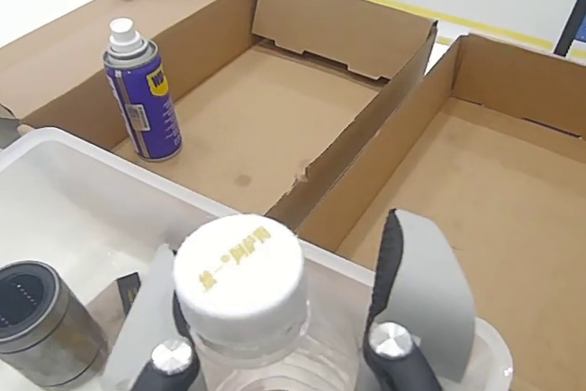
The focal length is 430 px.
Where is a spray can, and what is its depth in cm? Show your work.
Location: (134, 67)
Endpoints: (118, 19), (164, 159)
Size in the image = sqrt((164 - 118)**2 + (159 - 19)**2) = 147 px
Actual size ~ 11.5 cm
Distance = focal length * actual size / size in the image = 430 * 11.5 / 147 = 33.6 cm
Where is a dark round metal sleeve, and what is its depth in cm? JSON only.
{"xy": [22, 312], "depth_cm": 23.0}
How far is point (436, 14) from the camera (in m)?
2.140
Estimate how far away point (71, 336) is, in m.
0.239
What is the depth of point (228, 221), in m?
0.113
